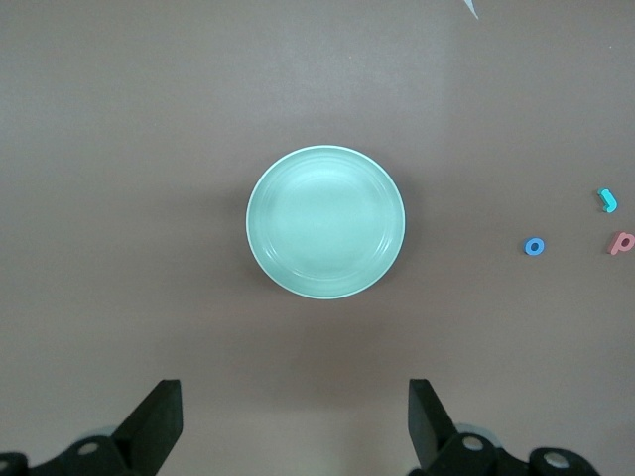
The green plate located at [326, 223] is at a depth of 19.9 inches.
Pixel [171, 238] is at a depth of 20.2 inches.
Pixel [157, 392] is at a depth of 5.4 inches.
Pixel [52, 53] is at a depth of 17.7 inches.
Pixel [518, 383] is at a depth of 22.8 inches.
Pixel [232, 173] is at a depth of 19.3 inches.
